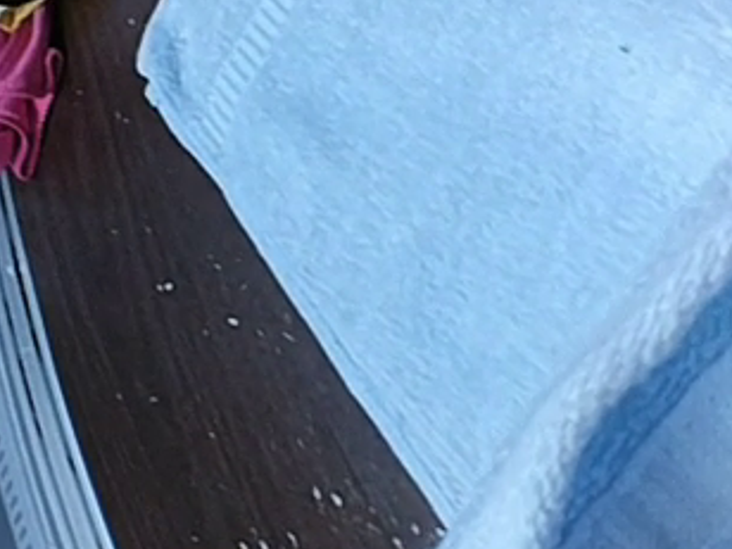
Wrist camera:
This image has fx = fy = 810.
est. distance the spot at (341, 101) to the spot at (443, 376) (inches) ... 3.9
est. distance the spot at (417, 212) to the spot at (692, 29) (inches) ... 3.8
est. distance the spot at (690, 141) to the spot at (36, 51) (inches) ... 15.5
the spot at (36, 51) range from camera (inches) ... 17.5
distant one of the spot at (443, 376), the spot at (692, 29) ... spot at (443, 376)
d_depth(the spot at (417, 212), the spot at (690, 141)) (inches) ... 2.4
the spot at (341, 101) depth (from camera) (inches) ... 10.4
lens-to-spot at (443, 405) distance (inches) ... 9.1
